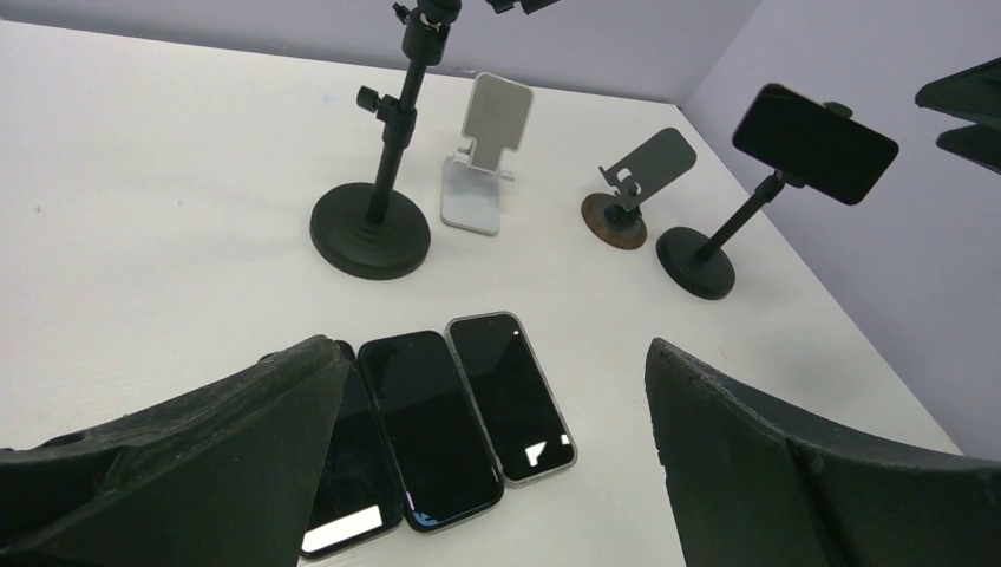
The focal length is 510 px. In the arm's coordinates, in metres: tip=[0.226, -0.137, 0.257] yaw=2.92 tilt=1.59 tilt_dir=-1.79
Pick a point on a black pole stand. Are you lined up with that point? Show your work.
Black pole stand: at (370, 230)
Spot straight below the gripper: (359, 547)
Gap right in the image ≈ -0.042 m (as if seen from straight overhead; perspective puts the point's pixel right of the landing spot)
Gap up in the image ≈ 0.260 m
Image right, in the arm's axes = (cos(yaw), sin(yaw)) = (cos(2.92), sin(2.92)) = (-0.976, 0.220)
Image up, in the arm's axes = (-sin(yaw), cos(yaw)) = (-0.220, -0.976)
Move = gap right * image right + gap up * image up = -0.042 * (-0.976, 0.220) + 0.260 * (-0.220, -0.976) = (-0.016, -0.263) m
Goal = tip + move = (0.226, -0.137) + (-0.016, -0.263) = (0.210, -0.400) m
Distance to move = sqrt((-0.016)^2 + (-0.263)^2) = 0.263 m
Lined up (within 0.02 m)? 0.263 >= 0.02, so no
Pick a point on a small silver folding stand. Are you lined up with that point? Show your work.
Small silver folding stand: at (498, 111)
Spot straight below the gripper: (359, 547)
Gap right in the image ≈ 0.051 m
Gap up in the image ≈ 0.395 m
Image right, in the arm's axes = (cos(yaw), sin(yaw)) = (cos(2.92), sin(2.92)) = (-0.976, 0.220)
Image up, in the arm's axes = (-sin(yaw), cos(yaw)) = (-0.220, -0.976)
Move = gap right * image right + gap up * image up = 0.051 * (-0.976, 0.220) + 0.395 * (-0.220, -0.976) = (-0.137, -0.374) m
Goal = tip + move = (0.226, -0.137) + (-0.137, -0.374) = (0.089, -0.511) m
Distance to move = sqrt((-0.137)^2 + (-0.374)^2) = 0.398 m
Lined up (within 0.02 m)? 0.398 >= 0.02, so no
